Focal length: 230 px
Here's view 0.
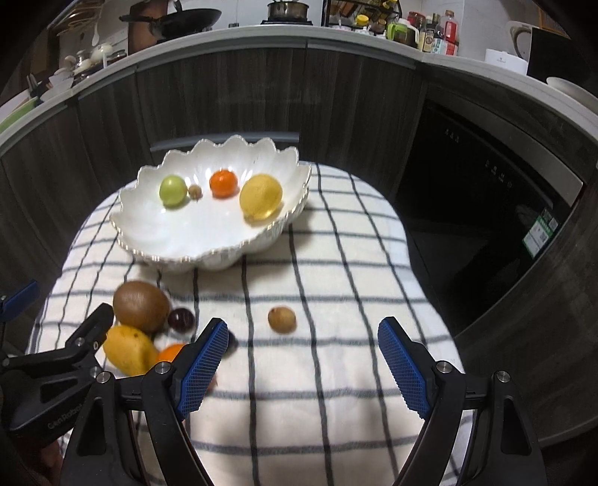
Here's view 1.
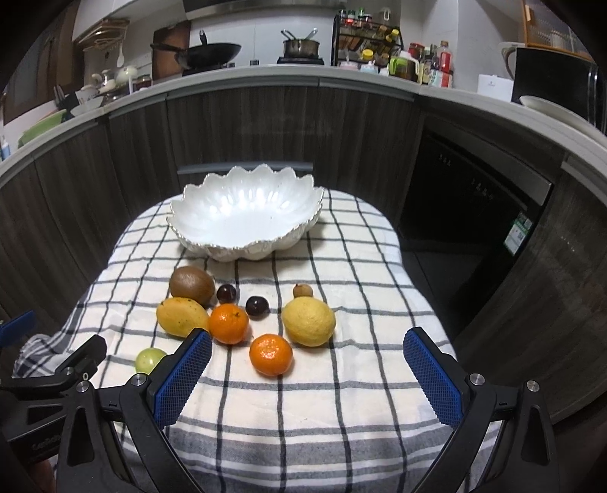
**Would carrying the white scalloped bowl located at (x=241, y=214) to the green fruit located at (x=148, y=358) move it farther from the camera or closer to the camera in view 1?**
Closer

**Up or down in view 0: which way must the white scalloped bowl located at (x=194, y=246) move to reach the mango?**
Down

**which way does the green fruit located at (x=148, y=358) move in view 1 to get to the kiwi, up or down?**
Up

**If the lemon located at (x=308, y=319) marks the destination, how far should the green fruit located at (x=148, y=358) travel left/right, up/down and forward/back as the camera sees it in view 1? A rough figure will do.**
0.17 meters to the right; 0.04 meters up; 0.05 meters forward

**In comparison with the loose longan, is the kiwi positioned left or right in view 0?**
Left

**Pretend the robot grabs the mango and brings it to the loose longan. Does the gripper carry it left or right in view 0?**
Right

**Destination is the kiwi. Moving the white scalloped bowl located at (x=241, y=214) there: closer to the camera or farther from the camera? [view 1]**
Closer

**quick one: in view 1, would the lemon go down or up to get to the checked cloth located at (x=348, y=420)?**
Down

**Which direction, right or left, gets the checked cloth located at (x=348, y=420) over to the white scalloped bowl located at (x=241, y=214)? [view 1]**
Left

